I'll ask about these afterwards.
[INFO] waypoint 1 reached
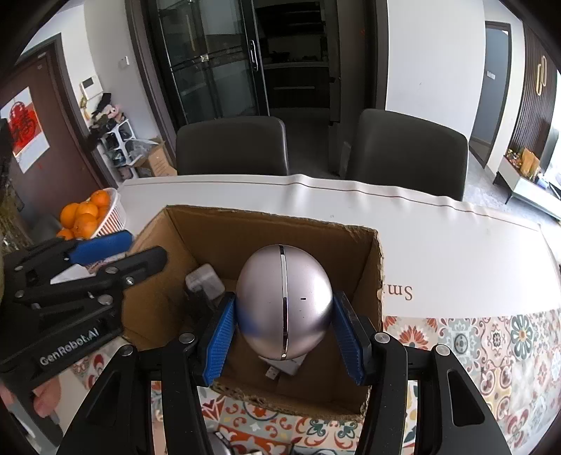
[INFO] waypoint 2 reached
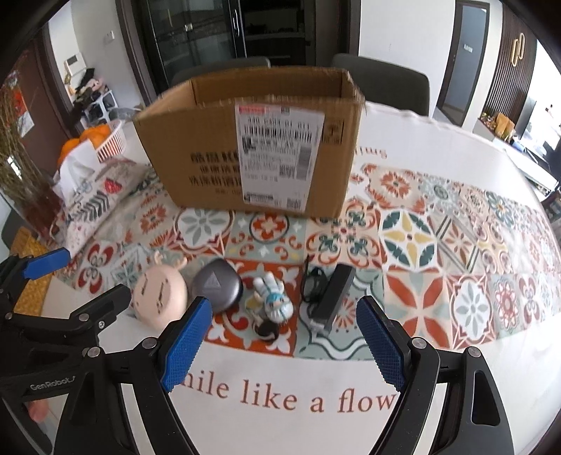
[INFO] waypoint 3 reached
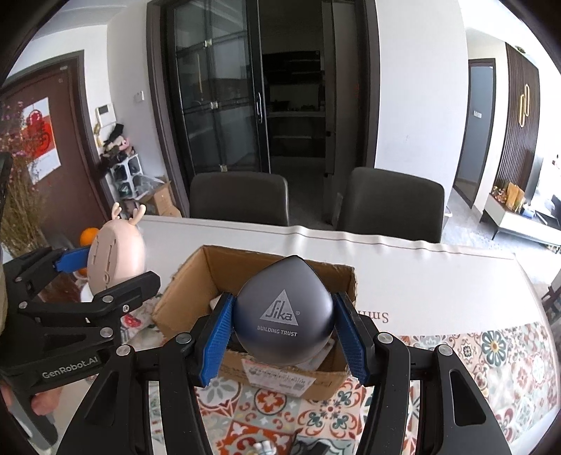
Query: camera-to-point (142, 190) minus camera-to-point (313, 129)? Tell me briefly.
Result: About -54.2 in.
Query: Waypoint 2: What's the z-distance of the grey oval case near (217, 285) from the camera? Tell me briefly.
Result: About 8.0 in from the camera.
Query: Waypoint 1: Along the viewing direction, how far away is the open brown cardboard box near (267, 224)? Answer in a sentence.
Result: It's 7.8 in away.
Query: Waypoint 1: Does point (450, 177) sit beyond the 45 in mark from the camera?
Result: No
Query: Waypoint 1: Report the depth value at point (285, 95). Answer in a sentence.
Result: I'd say 103.3 in.
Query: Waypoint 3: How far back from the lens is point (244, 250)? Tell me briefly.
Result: Roughly 12.3 in.
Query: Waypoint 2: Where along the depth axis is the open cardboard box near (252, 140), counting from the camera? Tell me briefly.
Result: Somewhere near 7.1 in.
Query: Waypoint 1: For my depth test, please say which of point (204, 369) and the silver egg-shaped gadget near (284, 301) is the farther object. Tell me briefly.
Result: The silver egg-shaped gadget near (284, 301), by depth.
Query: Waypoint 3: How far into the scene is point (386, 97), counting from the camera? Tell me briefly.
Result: Looks like 36.2 in.
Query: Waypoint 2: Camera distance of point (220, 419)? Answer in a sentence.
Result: Point (220, 419) sits about 6.0 in away.
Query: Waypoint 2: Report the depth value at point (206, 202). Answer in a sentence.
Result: The camera is 10.7 in from point (206, 202).
